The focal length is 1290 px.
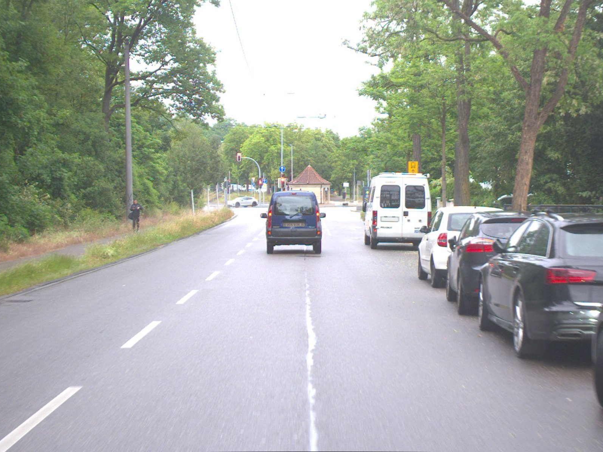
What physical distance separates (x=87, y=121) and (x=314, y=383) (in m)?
64.8

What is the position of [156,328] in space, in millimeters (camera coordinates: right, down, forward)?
(-1738, 1226, 15518)

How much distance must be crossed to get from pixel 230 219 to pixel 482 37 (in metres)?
41.4

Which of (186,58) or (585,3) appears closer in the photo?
(585,3)

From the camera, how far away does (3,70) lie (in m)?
43.7

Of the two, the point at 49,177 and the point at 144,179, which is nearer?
the point at 49,177

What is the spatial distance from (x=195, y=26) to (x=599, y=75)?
47.8 metres

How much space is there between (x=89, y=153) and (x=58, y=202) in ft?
14.9

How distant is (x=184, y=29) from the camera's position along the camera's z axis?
246 ft

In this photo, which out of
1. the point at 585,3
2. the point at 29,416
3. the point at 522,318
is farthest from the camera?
the point at 585,3

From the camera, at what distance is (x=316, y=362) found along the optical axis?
12.2 metres

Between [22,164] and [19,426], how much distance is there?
4453 cm

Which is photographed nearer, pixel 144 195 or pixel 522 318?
pixel 522 318

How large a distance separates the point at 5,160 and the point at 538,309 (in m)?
45.7

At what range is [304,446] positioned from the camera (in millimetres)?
7965

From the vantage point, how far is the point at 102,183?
234 feet

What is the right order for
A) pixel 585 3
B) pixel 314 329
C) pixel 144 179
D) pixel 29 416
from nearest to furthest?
pixel 29 416, pixel 314 329, pixel 585 3, pixel 144 179

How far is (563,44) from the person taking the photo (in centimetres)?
2878

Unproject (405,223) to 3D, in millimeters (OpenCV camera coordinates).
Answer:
(3389, -64, 41920)

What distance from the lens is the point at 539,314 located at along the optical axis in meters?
12.1

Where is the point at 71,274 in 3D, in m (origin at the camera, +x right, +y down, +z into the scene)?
(-5.03, 1.05, 28.24)

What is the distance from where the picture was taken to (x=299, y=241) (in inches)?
1474

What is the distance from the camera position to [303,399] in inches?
388
